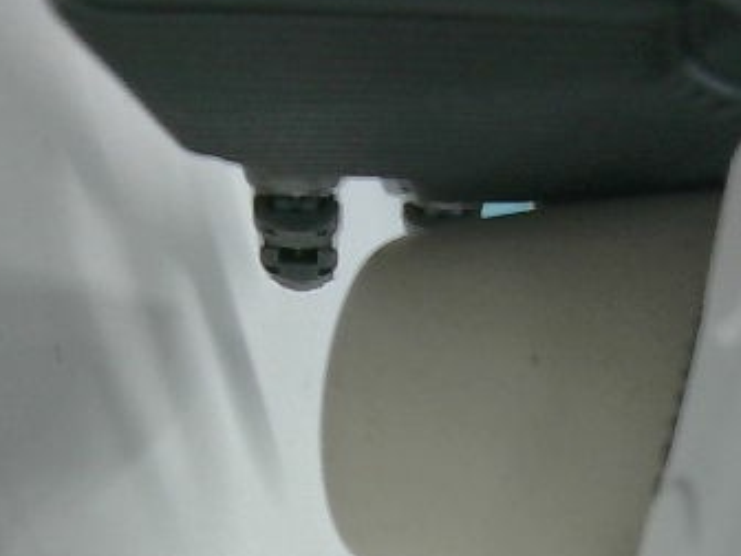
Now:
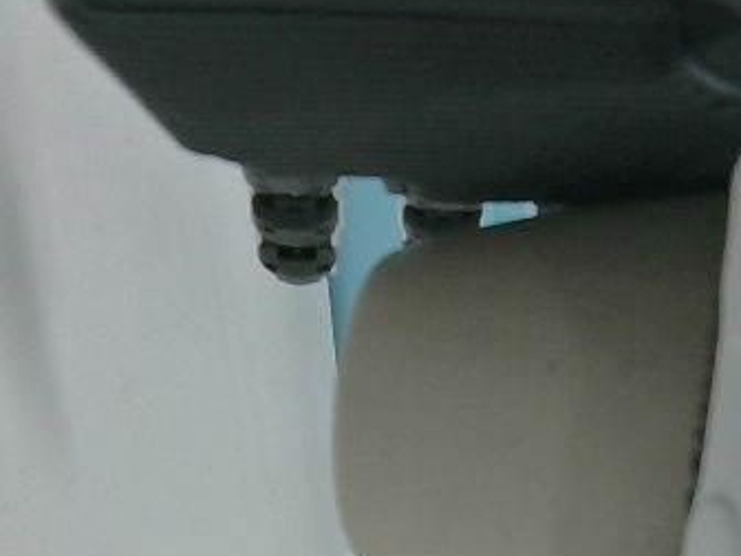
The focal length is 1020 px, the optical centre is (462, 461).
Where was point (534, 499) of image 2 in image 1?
moved
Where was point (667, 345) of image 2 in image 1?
moved
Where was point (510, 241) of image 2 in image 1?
on the gripper
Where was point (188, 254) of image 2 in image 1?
hidden
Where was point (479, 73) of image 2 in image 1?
on the gripper
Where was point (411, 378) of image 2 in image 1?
moved
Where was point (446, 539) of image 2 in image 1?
moved
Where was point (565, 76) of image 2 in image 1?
on the gripper
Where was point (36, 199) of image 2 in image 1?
hidden
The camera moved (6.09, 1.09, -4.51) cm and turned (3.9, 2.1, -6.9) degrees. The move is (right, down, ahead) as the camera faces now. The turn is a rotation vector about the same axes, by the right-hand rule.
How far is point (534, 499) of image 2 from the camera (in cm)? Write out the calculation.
Same point in image 1: it moved, so can't triangulate
Depth by eye ~ 10.5 cm
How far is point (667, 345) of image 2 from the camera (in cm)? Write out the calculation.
Same point in image 1: it moved, so can't triangulate
Depth by eye ~ 10.0 cm
